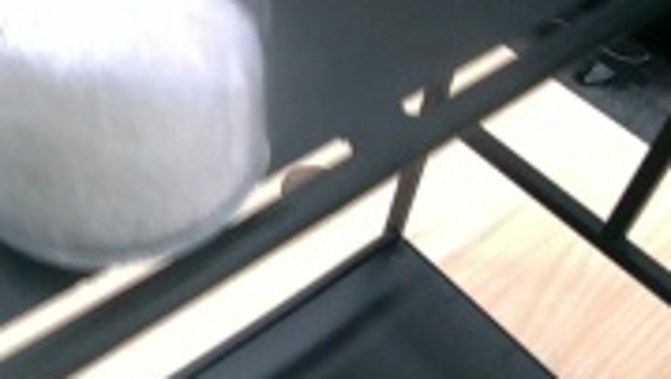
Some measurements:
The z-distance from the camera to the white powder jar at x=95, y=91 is 16.9 centimeters.
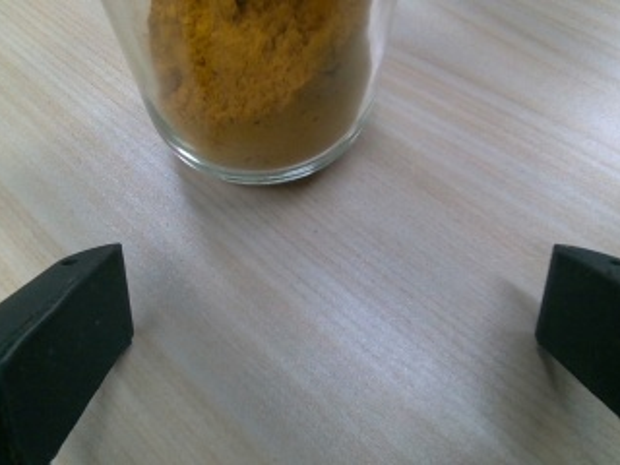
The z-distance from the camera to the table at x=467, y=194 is 13.2 centimeters.
